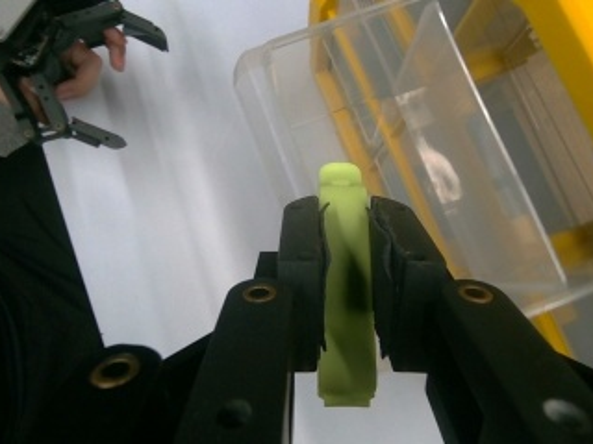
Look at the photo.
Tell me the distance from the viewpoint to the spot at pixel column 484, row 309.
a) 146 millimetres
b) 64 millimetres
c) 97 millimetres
b
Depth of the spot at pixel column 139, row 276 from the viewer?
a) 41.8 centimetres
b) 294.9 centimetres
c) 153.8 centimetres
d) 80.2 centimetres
a
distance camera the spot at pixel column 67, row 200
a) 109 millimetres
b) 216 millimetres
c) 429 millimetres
c
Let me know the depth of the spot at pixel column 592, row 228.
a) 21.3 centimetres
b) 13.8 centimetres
a
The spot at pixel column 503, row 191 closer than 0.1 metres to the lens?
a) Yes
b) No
b
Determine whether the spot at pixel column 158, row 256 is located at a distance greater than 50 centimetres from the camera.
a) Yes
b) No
b
